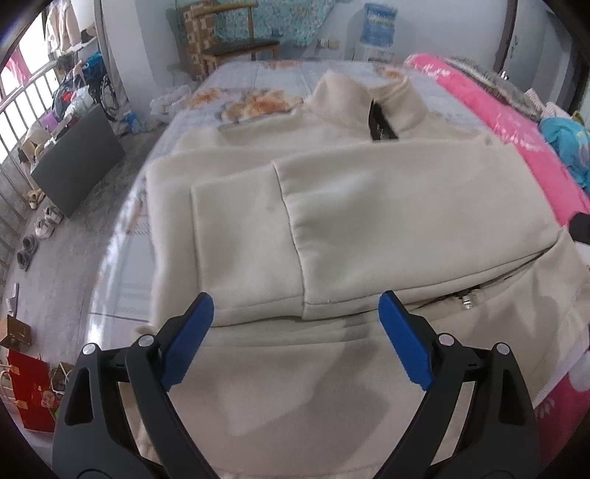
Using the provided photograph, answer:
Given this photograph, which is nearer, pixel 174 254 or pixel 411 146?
pixel 174 254

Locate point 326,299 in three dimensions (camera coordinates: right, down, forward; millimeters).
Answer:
(17, 36, 124)

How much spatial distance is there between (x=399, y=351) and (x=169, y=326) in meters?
0.097

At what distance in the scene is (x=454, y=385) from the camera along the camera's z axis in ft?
0.147

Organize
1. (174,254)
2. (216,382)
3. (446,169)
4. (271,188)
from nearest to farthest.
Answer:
(216,382) → (174,254) → (271,188) → (446,169)

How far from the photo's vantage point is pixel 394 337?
3.47 inches

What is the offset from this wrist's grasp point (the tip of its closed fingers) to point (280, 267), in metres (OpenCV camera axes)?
(-0.009, -0.016, 0.004)

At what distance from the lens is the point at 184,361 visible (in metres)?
0.070

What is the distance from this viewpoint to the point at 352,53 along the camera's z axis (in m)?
1.394

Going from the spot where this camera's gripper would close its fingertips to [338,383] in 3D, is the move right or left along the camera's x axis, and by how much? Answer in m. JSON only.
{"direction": "right", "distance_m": 0.024}

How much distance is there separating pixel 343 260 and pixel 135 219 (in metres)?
0.191

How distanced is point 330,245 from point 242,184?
8.1cm

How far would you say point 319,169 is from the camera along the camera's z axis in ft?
0.591

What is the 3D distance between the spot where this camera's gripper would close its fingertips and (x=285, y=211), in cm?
5.5

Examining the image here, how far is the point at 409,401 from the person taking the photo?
0.312 ft

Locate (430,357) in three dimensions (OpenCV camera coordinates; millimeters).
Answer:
(47, 43, 61)

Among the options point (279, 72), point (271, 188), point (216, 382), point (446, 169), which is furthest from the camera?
point (279, 72)

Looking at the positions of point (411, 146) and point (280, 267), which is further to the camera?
point (411, 146)

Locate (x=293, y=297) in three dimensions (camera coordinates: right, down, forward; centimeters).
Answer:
(-0.2, 3.5, 12.5)

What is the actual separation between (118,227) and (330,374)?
0.226 metres

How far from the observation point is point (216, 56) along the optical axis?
2.755ft

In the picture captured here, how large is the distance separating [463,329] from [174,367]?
0.164 meters

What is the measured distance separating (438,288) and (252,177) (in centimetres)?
15.7

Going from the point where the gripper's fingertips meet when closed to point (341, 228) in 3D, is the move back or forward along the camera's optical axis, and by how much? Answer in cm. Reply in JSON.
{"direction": "forward", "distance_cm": 2.2}

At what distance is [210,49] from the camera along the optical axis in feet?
3.096

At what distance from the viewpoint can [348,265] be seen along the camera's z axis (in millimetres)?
138

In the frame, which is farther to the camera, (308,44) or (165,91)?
(308,44)
